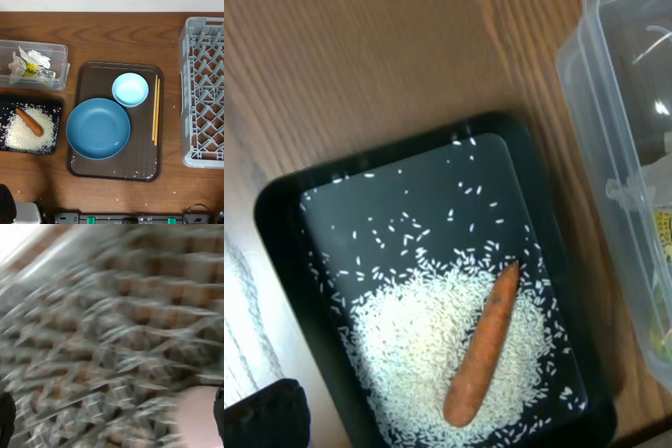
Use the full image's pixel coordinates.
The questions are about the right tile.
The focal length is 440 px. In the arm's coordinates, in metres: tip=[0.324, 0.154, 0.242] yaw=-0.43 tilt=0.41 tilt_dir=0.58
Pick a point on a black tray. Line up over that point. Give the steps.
Black tray: at (280, 231)
Going straight down, the gripper lands at: (436, 252)
Offset right in the image ~ -0.108 m
Offset up in the image ~ 0.018 m
Image right, in the arm's axes = (cos(yaw), sin(yaw)) = (cos(-0.43), sin(-0.43)) = (0.909, -0.417)
Image up, in the arm's axes = (-sin(yaw), cos(yaw)) = (0.417, 0.909)
Move = offset right * image right + offset up * image up = -0.108 * (0.909, -0.417) + 0.018 * (0.417, 0.909) = (-0.091, 0.061) m
Target = tip + move = (0.324, 0.154) + (-0.091, 0.061) = (0.233, 0.215) m
Distance to move = sqrt((-0.091)**2 + 0.061**2) = 0.110 m
Lined up before the move (within 0.02 m)? 0.110 >= 0.02, so no
